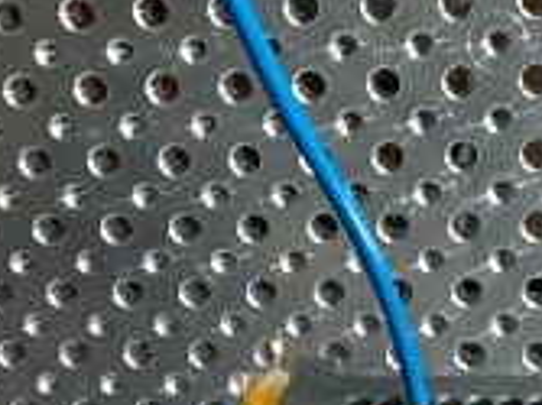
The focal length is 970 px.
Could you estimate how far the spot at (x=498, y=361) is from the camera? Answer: Looks like 27.5 centimeters.
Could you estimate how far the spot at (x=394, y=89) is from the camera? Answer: Looks like 26.5 centimeters.
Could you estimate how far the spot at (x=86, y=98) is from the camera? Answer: Looks like 28.3 centimeters.
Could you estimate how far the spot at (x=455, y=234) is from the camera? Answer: Looks like 26.8 centimeters.
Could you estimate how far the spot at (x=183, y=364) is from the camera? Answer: Looks like 30.1 centimeters.
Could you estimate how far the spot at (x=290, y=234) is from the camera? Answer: Looks like 27.9 centimeters.
